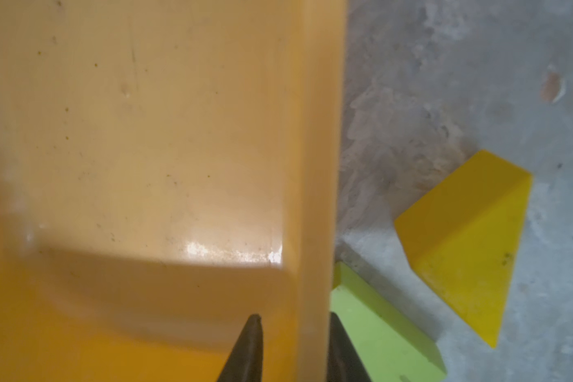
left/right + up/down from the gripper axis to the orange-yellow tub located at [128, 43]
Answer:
left by 0.063 m, then up by 0.080 m
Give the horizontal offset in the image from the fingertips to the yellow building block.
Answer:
right by 0.050 m
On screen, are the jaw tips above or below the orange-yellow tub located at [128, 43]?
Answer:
below
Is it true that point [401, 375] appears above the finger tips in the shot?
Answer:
no
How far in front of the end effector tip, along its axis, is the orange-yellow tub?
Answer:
about 0.049 m
